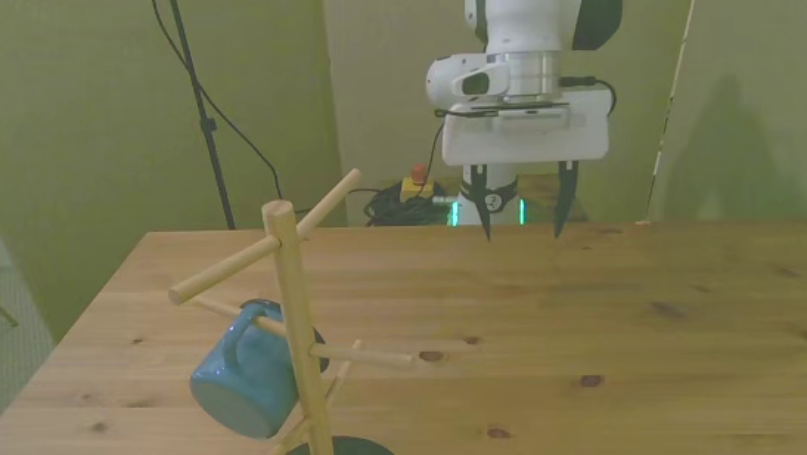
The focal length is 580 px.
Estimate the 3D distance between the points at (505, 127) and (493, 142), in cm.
2.2
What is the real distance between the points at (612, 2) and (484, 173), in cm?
25.3
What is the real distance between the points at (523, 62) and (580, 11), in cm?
12.7
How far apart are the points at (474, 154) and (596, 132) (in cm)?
14.6
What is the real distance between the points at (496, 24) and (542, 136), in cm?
13.8
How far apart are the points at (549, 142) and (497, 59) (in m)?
0.12
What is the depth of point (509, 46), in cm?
64.7
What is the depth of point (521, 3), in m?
0.63
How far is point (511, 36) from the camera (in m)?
0.65
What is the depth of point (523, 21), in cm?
63.3
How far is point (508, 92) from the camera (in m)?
0.66
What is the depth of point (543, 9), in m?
0.63
